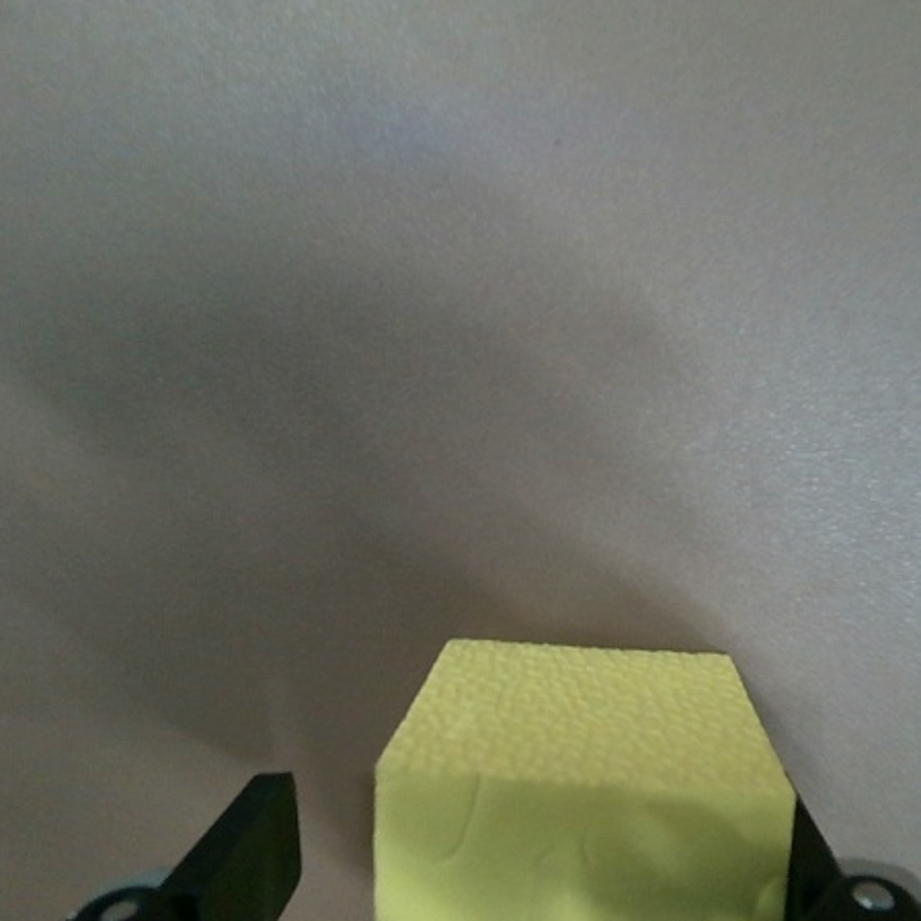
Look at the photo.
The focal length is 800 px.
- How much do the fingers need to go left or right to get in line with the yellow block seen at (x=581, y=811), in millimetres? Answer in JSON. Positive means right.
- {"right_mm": 11}
